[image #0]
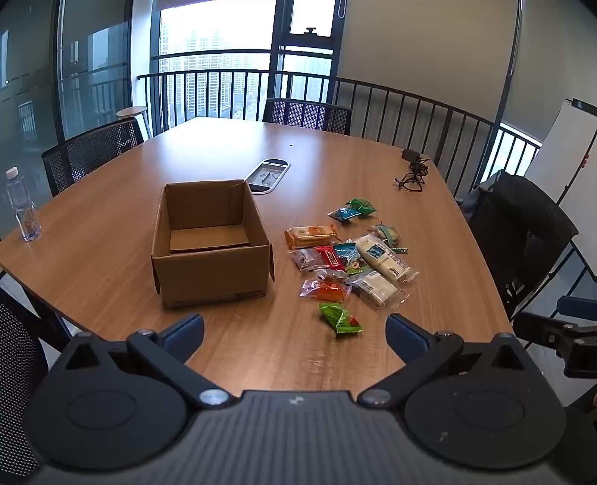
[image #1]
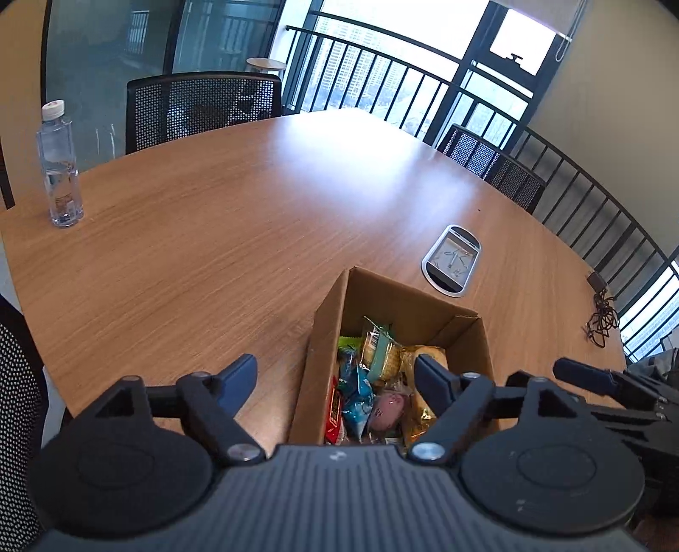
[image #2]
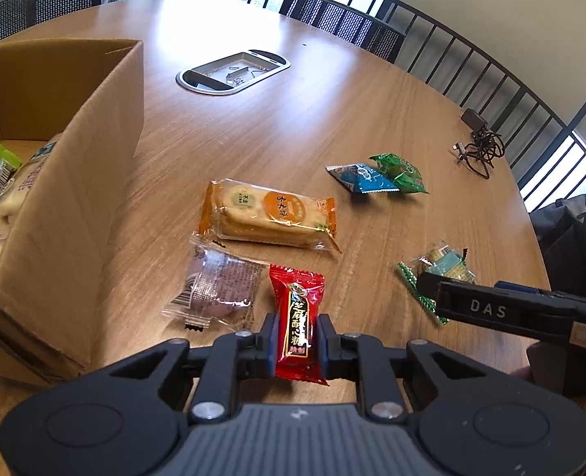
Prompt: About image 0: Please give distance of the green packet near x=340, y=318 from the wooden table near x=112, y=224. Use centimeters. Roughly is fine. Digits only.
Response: 52

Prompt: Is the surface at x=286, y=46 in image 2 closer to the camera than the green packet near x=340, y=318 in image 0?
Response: Nope

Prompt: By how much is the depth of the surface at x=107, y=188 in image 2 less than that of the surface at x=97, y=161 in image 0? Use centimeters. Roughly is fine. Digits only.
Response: 70

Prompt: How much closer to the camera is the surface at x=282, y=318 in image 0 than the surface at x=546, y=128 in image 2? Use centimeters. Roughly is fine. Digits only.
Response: 86

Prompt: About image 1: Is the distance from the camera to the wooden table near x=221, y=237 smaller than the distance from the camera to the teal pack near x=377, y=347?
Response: Nope

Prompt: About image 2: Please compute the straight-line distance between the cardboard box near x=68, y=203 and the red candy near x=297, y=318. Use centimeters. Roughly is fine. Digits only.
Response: 12

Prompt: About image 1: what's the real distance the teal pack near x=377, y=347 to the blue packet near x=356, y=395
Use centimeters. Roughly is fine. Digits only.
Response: 6

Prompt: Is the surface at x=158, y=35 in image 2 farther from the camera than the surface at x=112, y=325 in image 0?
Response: Yep

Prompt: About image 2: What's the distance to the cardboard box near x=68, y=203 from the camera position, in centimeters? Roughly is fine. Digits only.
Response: 10

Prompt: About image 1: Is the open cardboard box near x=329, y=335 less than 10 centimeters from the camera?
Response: Nope

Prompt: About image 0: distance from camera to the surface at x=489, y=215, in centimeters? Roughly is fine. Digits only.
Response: 73

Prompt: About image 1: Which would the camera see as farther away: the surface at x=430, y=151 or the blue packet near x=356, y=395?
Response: surface at x=430, y=151

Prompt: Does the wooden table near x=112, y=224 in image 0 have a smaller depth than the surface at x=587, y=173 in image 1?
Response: Yep

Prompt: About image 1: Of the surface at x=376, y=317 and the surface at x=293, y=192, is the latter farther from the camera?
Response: Yep

